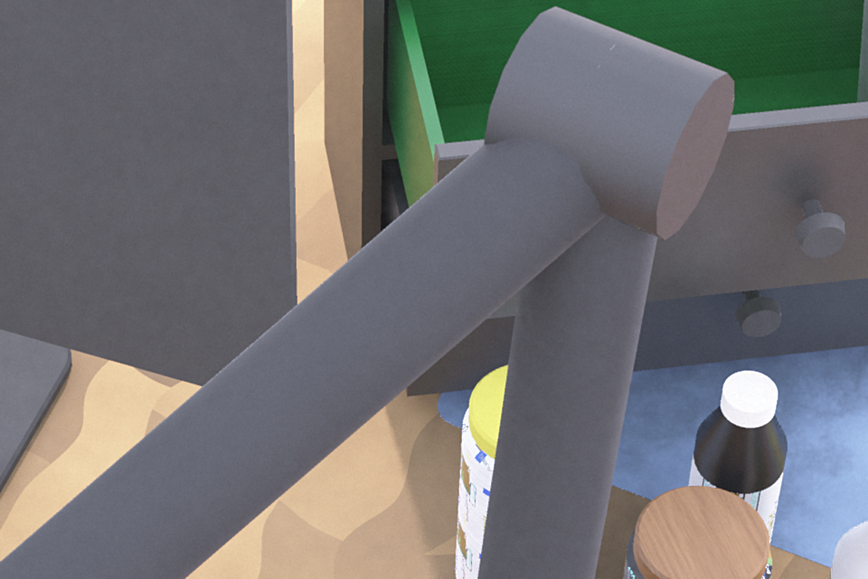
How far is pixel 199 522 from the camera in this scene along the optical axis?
3.477 ft

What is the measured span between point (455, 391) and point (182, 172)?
313mm

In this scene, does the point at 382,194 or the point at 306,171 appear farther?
the point at 306,171

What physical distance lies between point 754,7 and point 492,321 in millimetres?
241

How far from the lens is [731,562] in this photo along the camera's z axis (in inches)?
58.04

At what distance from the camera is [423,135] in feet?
4.884

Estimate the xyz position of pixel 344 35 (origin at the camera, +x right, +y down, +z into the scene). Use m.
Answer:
(-0.053, -0.152, 1.645)

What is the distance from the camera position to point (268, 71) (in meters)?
1.354

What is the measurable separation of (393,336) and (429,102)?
1.478ft

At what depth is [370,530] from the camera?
162.1 cm

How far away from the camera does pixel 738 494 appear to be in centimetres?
153.7

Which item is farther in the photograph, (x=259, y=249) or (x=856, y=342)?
(x=856, y=342)

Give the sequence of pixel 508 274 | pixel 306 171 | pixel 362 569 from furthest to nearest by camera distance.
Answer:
pixel 306 171 → pixel 362 569 → pixel 508 274

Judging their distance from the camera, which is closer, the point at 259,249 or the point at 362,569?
the point at 259,249

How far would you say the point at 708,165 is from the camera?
3.569ft

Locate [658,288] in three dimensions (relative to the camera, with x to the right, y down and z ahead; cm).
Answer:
(12.5, -0.1, 152.9)

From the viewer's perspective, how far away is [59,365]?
168.9 cm

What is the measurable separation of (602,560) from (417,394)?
15.8 centimetres

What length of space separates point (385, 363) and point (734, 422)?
49.2 centimetres

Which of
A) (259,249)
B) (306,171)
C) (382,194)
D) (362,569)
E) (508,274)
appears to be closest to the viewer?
(508,274)

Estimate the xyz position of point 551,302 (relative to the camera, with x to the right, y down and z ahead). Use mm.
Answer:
(48, 5, 1110)

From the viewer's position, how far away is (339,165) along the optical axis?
5.765ft

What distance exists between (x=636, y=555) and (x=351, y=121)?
34.0cm
